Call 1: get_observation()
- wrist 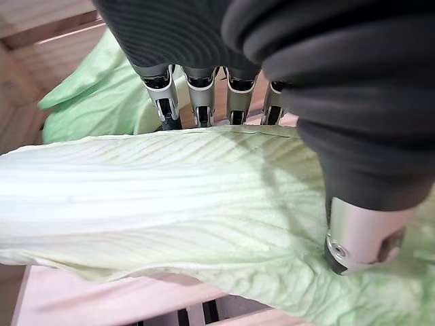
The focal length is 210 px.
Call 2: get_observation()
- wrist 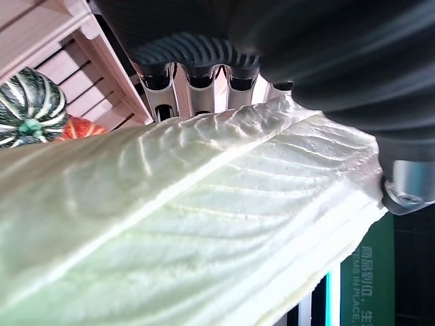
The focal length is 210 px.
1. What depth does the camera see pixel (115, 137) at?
Approximately 0.089 m
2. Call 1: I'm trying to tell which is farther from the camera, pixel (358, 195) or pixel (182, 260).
Pixel (182, 260)
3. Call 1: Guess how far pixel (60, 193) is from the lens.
Approximately 0.117 m
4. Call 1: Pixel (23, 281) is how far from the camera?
Approximately 0.152 m
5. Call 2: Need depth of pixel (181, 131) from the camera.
Approximately 0.088 m
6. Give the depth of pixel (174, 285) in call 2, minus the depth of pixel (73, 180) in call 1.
-0.058 m
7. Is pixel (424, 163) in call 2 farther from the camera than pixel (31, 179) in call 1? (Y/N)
N
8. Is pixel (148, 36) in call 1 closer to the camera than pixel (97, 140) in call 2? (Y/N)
Y
